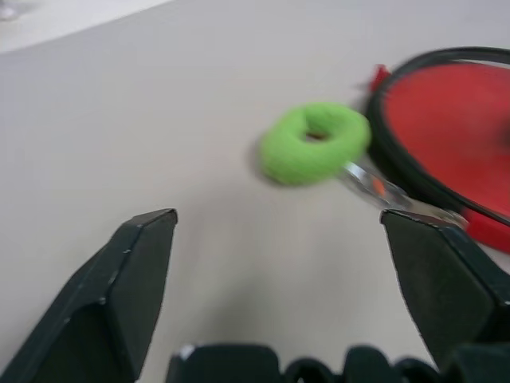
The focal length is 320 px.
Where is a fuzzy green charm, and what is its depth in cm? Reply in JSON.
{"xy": [295, 159], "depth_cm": 18.8}
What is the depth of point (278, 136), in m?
0.198
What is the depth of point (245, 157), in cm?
21.9
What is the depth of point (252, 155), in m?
0.220
